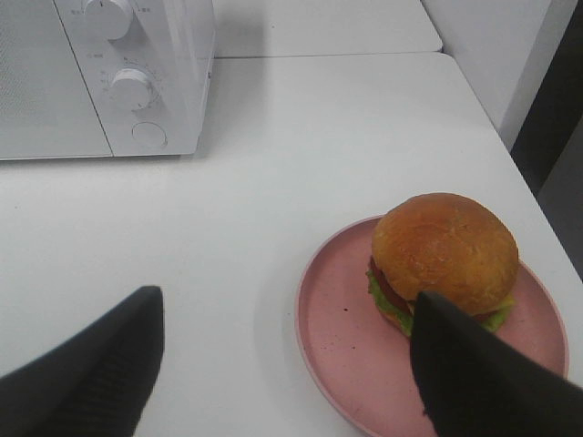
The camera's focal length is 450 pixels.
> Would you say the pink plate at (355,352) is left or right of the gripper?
Pretty sure it's right.
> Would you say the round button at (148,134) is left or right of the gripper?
Pretty sure it's left.
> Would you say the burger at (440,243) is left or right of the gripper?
Pretty sure it's right.
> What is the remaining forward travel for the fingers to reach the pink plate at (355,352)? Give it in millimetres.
About 187 millimetres, forward only.
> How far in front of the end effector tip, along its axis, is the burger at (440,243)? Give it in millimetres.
173 millimetres from the fingertips.
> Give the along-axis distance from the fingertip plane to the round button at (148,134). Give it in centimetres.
38.1 centimetres from the fingertips.
